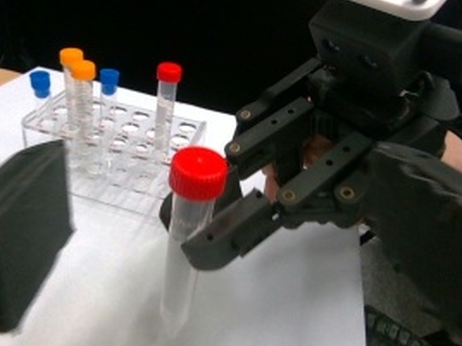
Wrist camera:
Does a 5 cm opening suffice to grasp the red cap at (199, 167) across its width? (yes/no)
yes
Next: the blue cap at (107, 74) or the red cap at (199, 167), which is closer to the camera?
the red cap
